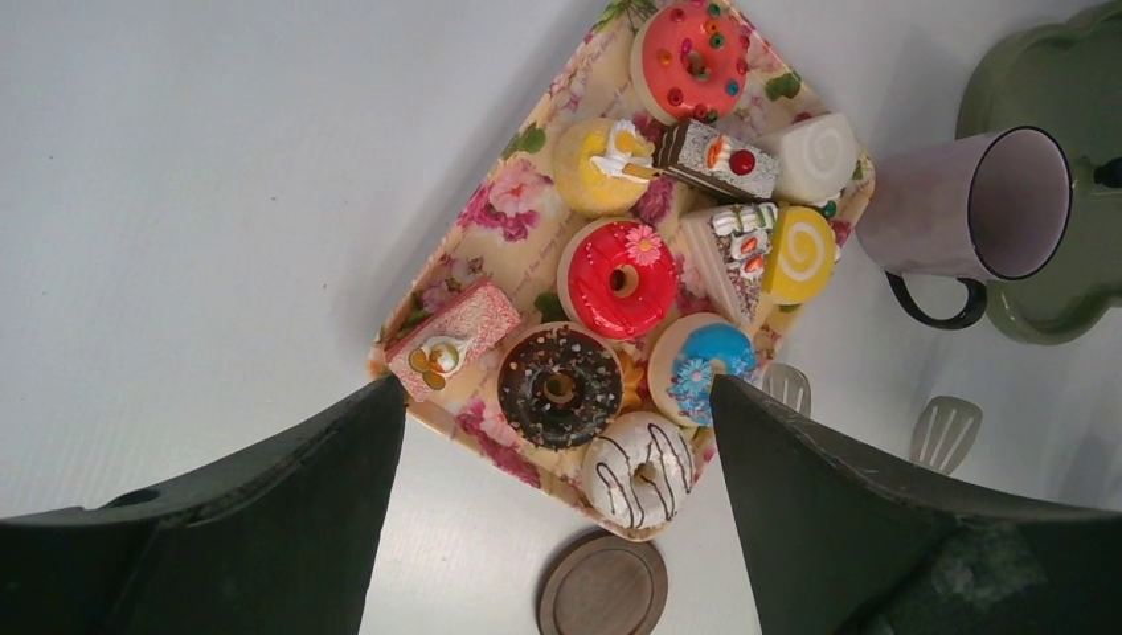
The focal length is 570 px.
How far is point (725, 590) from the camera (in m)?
0.40
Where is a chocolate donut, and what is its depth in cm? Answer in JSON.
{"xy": [559, 373], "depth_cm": 29.9}
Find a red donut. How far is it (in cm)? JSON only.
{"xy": [691, 40], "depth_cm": 30.6}
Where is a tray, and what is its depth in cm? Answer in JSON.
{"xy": [516, 225], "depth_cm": 31.4}
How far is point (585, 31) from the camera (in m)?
0.32
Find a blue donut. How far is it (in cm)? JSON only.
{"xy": [715, 347], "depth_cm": 32.8}
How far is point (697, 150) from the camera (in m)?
0.31
